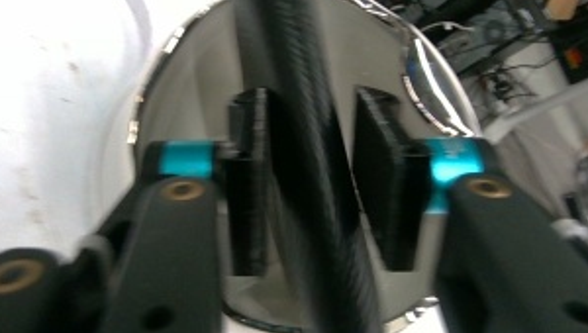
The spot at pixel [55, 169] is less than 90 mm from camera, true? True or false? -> False
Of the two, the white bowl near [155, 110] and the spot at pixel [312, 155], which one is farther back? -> white bowl near [155, 110]
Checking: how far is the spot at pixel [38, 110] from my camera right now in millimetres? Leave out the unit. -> 183
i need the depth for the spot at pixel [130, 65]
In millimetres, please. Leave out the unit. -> 215
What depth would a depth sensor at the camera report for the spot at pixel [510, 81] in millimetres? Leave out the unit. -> 1809
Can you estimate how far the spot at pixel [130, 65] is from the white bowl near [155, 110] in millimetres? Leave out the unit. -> 94
